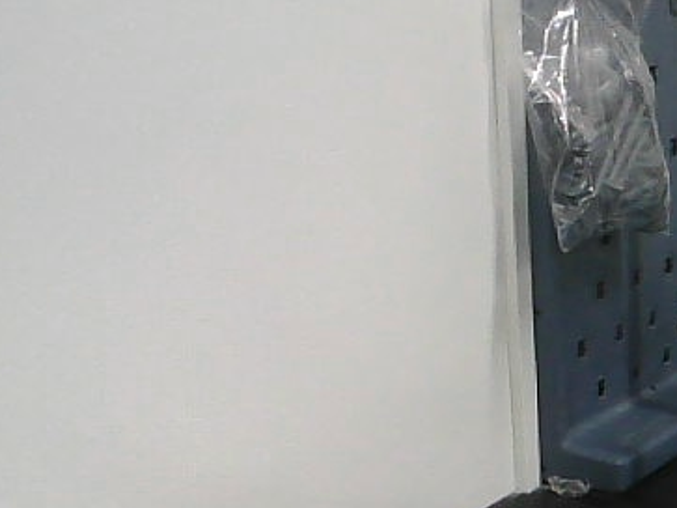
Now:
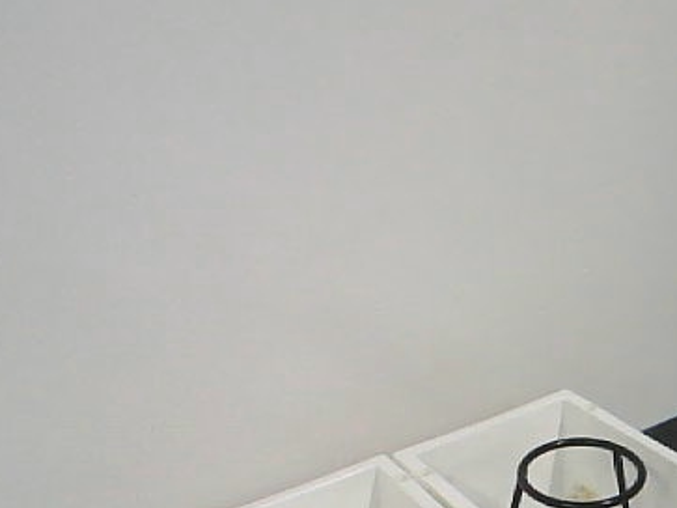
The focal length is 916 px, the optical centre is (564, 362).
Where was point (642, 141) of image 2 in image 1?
[377, 267]
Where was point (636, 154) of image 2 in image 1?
[373, 280]
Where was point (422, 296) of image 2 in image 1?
[151, 444]
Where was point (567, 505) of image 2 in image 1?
out of view
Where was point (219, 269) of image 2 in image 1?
out of view
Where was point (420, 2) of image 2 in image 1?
[123, 150]
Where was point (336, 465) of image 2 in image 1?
out of view
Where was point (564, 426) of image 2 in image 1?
out of view
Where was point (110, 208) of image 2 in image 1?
out of view
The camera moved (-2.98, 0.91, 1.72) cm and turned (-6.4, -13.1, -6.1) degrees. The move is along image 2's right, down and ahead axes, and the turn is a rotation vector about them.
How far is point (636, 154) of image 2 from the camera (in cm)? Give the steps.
Match in image 1: (373, 280)
Lens distortion: small
With the camera's turn undone = (373, 280) rotated by (6.4, 13.1, 6.1) degrees = (599, 169)
Parallax in x = 599 - 636 = -37 px
Pixels from centre = 599 - 564 = 35 px
Depth = (focal length * move right - pixels from centre * move ahead) / parallax = (916 * (-2.98) - 35 * 1.72) / (-37) = (-2729.68 - 60.2) / (-37) = -2789.88 / (-37) = 75.4 cm
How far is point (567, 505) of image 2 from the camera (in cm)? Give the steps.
Match in image 1: out of view, so can't triangulate
Estimated depth ≈ 54.0 cm
